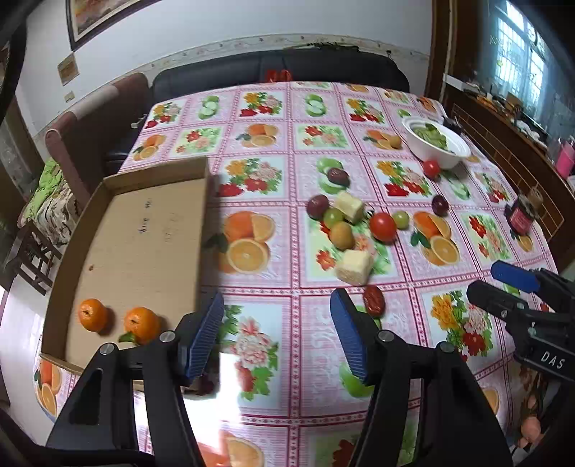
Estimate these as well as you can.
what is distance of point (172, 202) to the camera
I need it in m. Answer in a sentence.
From the viewpoint of this photo, point (172, 202) is 0.292 m away.
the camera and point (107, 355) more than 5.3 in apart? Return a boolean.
false
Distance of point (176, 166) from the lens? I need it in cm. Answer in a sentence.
In camera coordinates, point (176, 166) has a depth of 30.4 cm.
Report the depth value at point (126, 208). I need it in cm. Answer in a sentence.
Looking through the camera, point (126, 208) is about 29.1 cm away.
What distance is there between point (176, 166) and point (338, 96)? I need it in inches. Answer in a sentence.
Measured in 3D, the distance from point (176, 166) to point (338, 96) is 16.4 in.
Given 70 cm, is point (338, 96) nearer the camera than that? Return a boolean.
true
